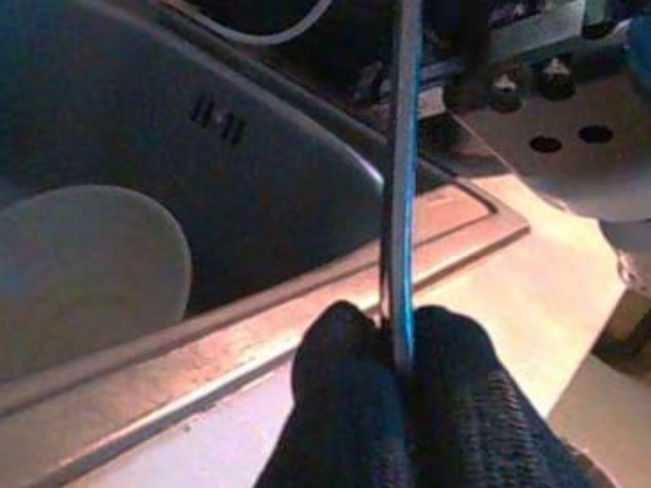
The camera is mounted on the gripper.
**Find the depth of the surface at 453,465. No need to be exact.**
6 centimetres

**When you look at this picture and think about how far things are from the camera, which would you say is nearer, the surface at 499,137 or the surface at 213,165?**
The surface at 499,137

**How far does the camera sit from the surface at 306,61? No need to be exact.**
55 centimetres

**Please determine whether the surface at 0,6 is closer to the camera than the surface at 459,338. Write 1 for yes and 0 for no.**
0

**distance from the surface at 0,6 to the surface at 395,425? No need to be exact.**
51 centimetres

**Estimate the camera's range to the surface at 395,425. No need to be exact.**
7 centimetres

